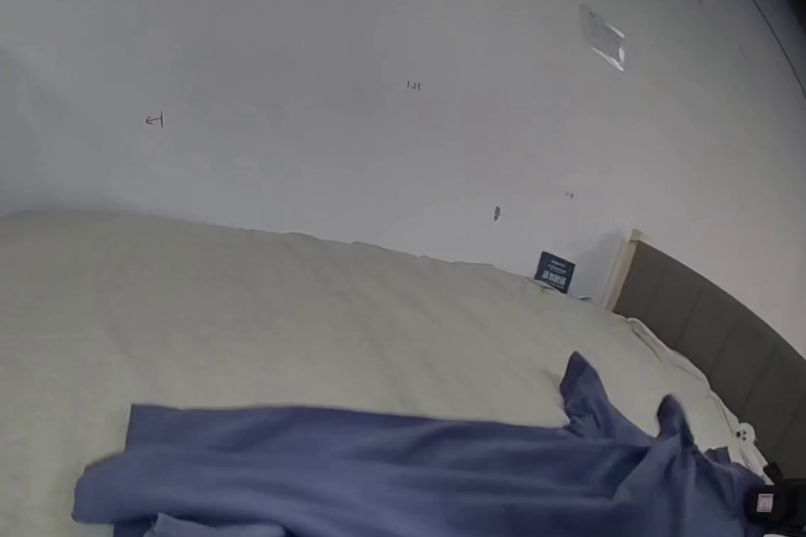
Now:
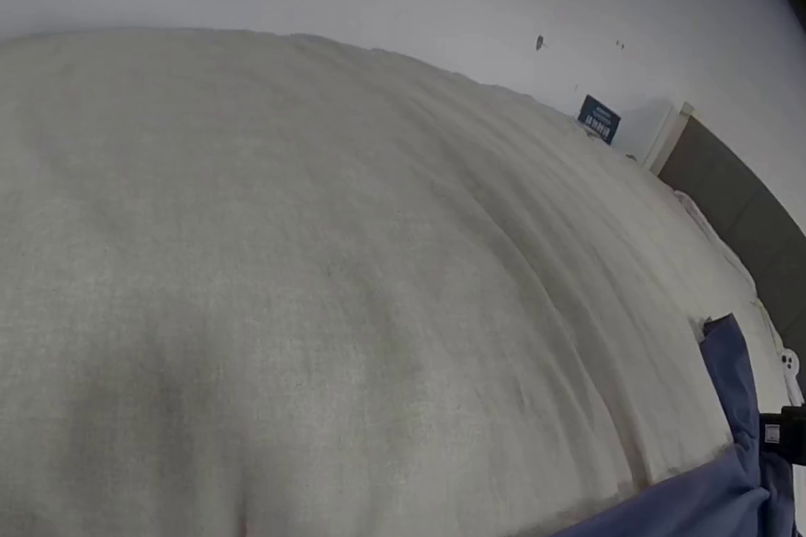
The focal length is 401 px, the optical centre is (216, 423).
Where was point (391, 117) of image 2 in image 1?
[352, 315]
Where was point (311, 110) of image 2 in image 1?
[294, 315]
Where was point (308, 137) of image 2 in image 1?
[289, 339]
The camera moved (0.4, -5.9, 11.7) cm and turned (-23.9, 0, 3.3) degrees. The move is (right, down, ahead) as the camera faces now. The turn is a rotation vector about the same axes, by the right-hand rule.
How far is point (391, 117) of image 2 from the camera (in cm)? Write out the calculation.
In image 1: (352, 315)
Lens distortion: too large to triangulate
Depth by eye: about 26.5 cm
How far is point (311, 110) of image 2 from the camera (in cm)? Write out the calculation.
In image 1: (294, 315)
Lens distortion: too large to triangulate
Depth by eye: about 24.9 cm
